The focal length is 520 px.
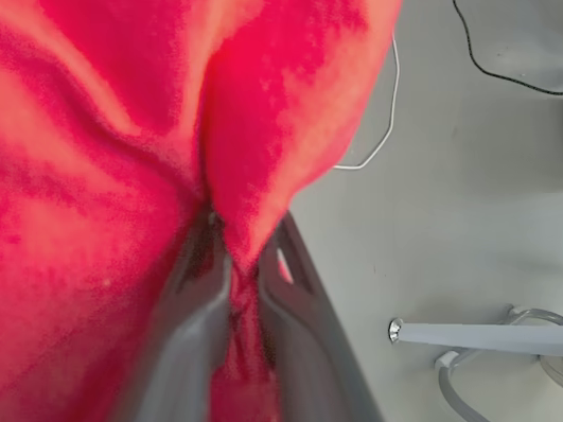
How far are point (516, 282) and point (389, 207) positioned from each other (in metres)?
0.545

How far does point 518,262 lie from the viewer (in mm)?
1408

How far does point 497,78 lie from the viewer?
1.471 m

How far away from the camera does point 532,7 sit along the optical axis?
5.008 ft

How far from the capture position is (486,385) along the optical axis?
1.135 metres

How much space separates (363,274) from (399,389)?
8.77 inches

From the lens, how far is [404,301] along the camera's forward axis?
3.591ft

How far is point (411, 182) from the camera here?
3.771 feet

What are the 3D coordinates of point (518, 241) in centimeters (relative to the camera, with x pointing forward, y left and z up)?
(140.4, -60.1, -7.3)

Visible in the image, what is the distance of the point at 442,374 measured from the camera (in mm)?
1093

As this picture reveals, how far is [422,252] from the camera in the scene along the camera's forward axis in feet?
3.756

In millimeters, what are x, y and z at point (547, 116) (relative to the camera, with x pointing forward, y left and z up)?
(1628, -797, 290)

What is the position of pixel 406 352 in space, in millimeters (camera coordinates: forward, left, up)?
(1048, -235, -267)

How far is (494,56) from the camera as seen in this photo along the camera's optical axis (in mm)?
1454

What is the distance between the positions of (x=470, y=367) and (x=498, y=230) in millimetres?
402
